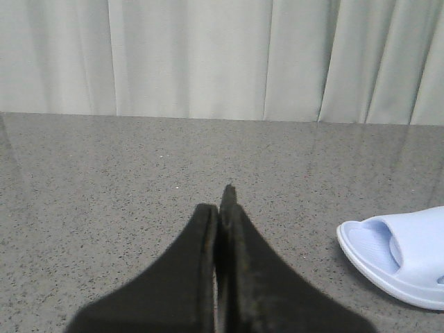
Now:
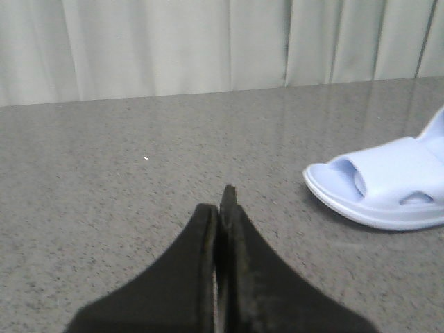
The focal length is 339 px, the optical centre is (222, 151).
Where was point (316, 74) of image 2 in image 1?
[351, 112]
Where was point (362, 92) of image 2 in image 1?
[398, 137]
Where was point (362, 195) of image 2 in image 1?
[397, 265]
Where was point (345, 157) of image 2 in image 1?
[380, 218]
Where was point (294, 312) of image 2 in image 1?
on the gripper
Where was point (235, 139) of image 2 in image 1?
[266, 177]
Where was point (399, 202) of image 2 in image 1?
[437, 279]
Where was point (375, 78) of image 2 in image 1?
[412, 123]
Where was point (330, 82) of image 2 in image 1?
[365, 122]
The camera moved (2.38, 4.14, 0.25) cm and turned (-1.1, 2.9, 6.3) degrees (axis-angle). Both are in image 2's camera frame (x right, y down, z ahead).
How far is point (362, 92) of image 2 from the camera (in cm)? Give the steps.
In image 1: (398, 137)
Lens distortion: small
Corrected for the turn = (398, 137) rotated by (1.1, -2.9, -6.3) degrees = (374, 113)
Shift in y = 113 - 92 = 21 px
Pixels from centre = 113 - 151 = -38 px
Depth = (focal length * move down - pixels from centre * move ahead) / shift = (339 * 4.14 - (-38) * 0.25) / 21 = (1403.46 - (-9.5)) / 21 = 1412.96 / 21 = 67.3 cm
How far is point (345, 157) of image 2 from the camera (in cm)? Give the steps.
In image 1: (380, 218)
Lens distortion: small
Corrected for the turn = (380, 218) rotated by (1.1, -2.9, -6.3) degrees = (365, 194)
Shift in y = 194 - 157 = 37 px
Pixels from centre = 194 - 151 = 43 px
Depth = (focal length * move down - pixels from centre * move ahead) / shift = (339 * 4.14 - 43 * 0.25) / 37 = (1403.46 - 10.75) / 37 = 1392.71 / 37 = 37.6 cm
